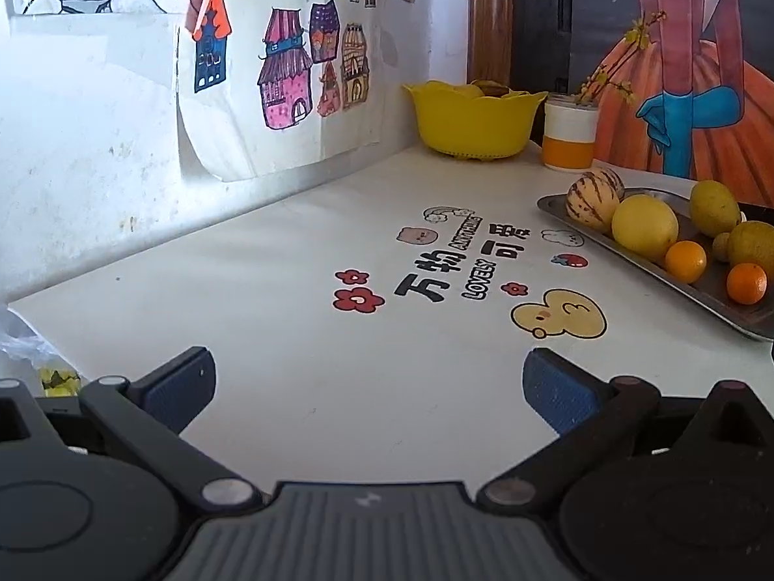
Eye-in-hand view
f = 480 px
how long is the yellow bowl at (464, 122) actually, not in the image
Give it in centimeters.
Maybe 17.0 centimeters.
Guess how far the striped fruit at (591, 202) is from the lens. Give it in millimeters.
The camera is 398 millimeters from the striped fruit at (591, 202).
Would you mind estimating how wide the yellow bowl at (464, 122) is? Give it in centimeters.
Something like 10.5 centimeters.
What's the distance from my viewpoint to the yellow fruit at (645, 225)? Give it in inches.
That's 13.3 inches.
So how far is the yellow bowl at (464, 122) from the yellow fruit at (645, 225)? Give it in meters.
I'd say 0.351 meters.
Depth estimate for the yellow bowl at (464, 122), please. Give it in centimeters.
Its depth is about 64.4 centimeters.
